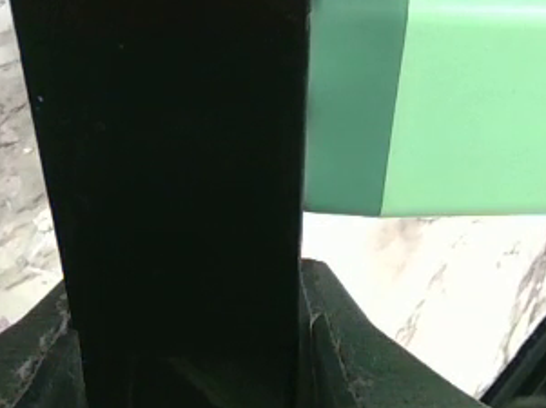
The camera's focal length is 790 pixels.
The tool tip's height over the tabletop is 3.5 in.
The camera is 7.9 in above the tabletop.
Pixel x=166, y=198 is 5.0 in above the tabletop.
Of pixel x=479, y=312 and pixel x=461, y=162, pixel x=479, y=312 is lower.
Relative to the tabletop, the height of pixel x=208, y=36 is 5.4 in.
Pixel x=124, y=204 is 4.9 in above the tabletop.
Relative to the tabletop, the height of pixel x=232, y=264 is 5.1 in.
